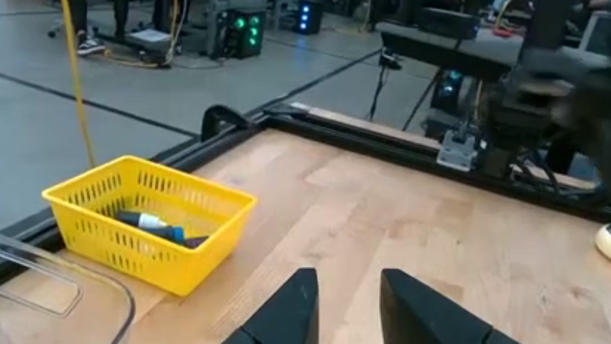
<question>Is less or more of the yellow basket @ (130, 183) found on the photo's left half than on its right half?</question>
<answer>more</answer>
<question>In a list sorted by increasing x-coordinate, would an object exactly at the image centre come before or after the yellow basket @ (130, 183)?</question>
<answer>after</answer>
